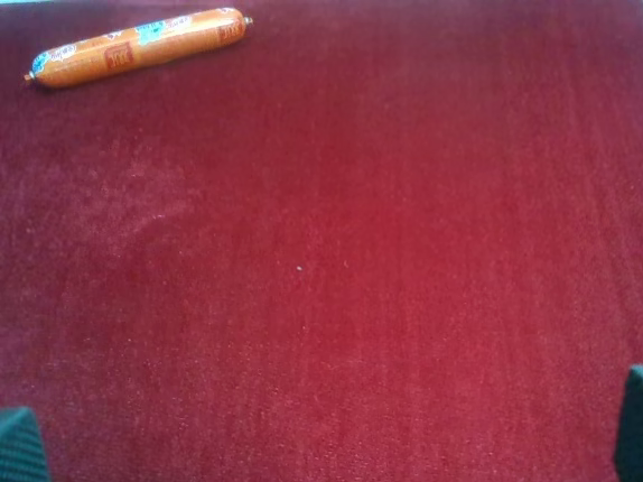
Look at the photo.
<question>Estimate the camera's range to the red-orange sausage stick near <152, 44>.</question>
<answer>21.5 in.</answer>
